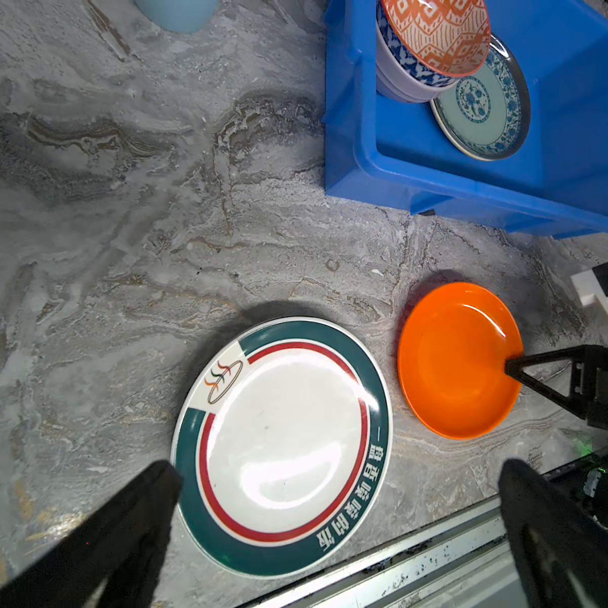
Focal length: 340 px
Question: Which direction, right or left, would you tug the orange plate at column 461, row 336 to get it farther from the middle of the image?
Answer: Right

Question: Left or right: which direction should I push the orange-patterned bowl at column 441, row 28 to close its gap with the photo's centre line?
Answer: Left

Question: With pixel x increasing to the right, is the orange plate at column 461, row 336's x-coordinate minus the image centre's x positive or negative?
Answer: Positive

